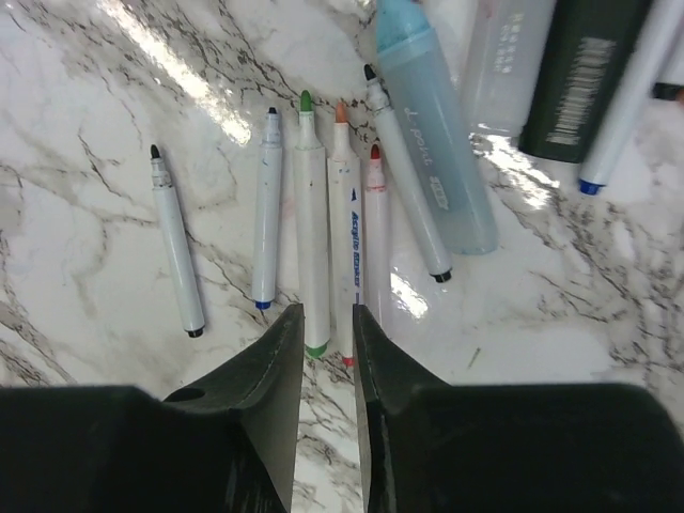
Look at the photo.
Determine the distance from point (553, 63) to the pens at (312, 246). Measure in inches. approx 4.3 inches
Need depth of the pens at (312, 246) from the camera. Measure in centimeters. Roughly 17.8 centimeters from the viewpoint.
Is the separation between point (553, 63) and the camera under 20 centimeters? yes
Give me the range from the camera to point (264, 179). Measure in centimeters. Maybe 16.4 centimeters.
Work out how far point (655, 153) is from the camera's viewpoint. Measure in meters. It's about 0.152 meters away.
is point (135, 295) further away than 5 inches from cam yes
